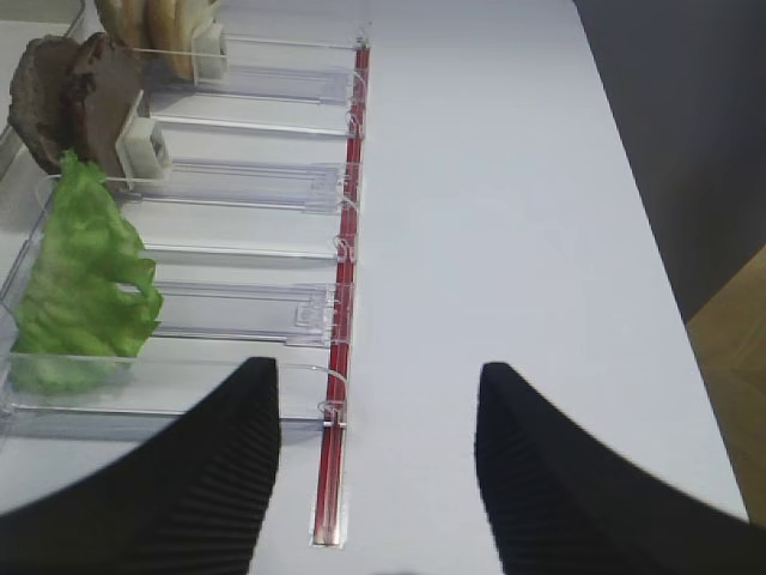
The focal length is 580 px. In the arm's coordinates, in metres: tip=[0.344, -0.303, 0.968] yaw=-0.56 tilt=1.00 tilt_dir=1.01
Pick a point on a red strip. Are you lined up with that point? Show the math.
Red strip: pixel (348, 240)
Where the gripper would land, going straight down: (380, 551)
Offset right in the image ≈ -0.022 m
Offset up in the image ≈ 0.181 m
Image right, in the arm's axes = (cos(yaw), sin(yaw)) = (cos(-0.56), sin(-0.56)) = (0.847, -0.531)
Image up, in the arm's axes = (-sin(yaw), cos(yaw)) = (0.531, 0.847)
Move = offset right * image right + offset up * image up = -0.022 * (0.847, -0.531) + 0.181 * (0.531, 0.847) = (0.077, 0.165) m
New position = tip + move = (0.344, -0.303) + (0.077, 0.165) = (0.421, -0.138) m
Distance to move = sqrt(0.077^2 + 0.165^2) = 0.182 m
Lined up (within 0.02 m)? 0.182 >= 0.02, so no
